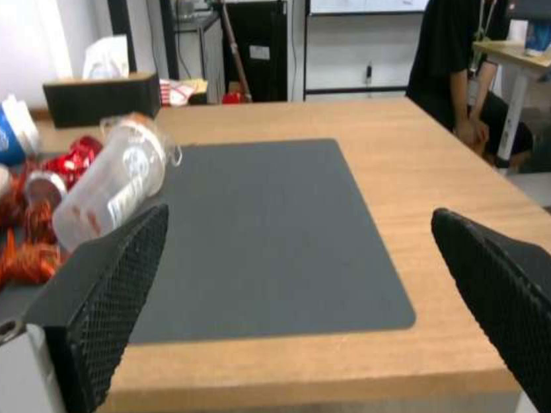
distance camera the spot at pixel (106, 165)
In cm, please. Approx. 38.9 centimeters
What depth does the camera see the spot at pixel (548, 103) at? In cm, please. Approx. 118.0 centimeters
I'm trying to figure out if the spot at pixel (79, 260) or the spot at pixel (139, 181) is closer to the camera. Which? The spot at pixel (79, 260)
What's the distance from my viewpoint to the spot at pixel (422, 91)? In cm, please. Approx. 169.6 centimeters
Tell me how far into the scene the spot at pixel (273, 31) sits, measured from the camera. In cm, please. Approx. 259.9 centimeters
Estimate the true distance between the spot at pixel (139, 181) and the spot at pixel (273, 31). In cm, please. Approx. 243.0 centimeters
